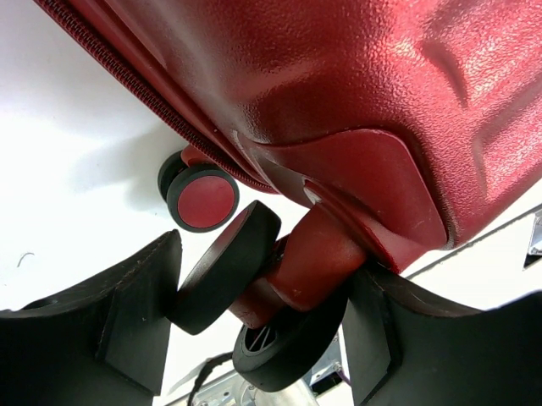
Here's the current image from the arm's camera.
Operator: Tell me how far into the scene the red shell near (339, 76) sits, measured from the camera.
A: 147 mm B: 72 mm
Robot: B: 72 mm
Operator: What is the distance between the camera and the spot at (285, 213)?
A: 707 mm B: 325 mm
Robot: B: 325 mm
Operator: Depth estimate for the black double caster wheel near (224, 266), please.
A: 175 mm B: 76 mm C: 116 mm D: 266 mm
Robot: C: 116 mm
Operator: How much depth separates the spot at (379, 193) from the spot at (298, 208)?
A: 1126 mm B: 397 mm C: 235 mm D: 668 mm
Robot: C: 235 mm
Operator: Tell me the distance from the camera to the spot at (130, 173).
A: 246 mm B: 518 mm
Robot: A: 246 mm
Operator: How far is the black double caster wheel near (224, 266) located from the red shell near (339, 76)?
A: 571 mm B: 145 mm C: 288 mm D: 73 mm
Robot: D: 73 mm
Operator: Given 350 mm, is the spot at (49, 60) nearer the camera than that?
A: Yes B: No
Robot: A: Yes
